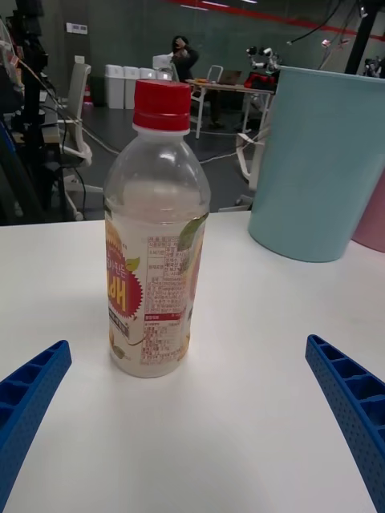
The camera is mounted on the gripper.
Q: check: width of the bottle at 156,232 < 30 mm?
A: no
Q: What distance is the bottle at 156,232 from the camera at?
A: Estimated at 0.182 m.
